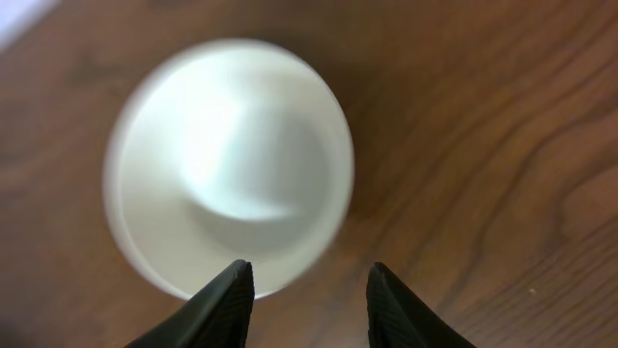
Laterally, the white bowl near (230,162) lies away from the gripper tips by 1.8 in to the left.
Projected onto the approach axis, the distance from the fingertips to the white bowl near (230,162) comes to 4.0 in.
